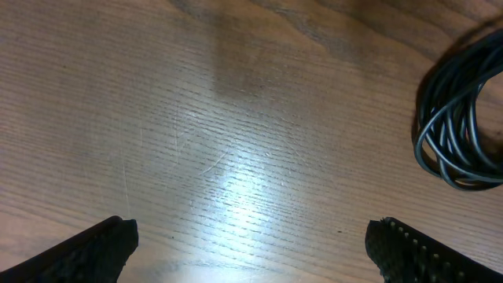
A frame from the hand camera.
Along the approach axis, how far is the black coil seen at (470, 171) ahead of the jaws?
2.4 inches
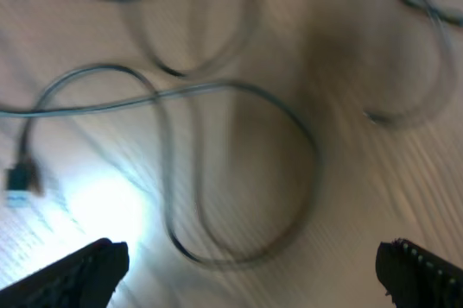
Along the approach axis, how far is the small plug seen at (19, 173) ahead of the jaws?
4.8 inches
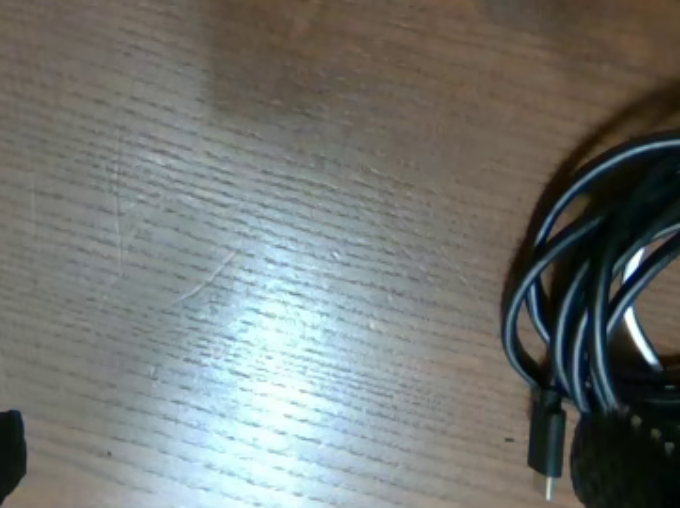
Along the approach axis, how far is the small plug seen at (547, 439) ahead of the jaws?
2.8 inches
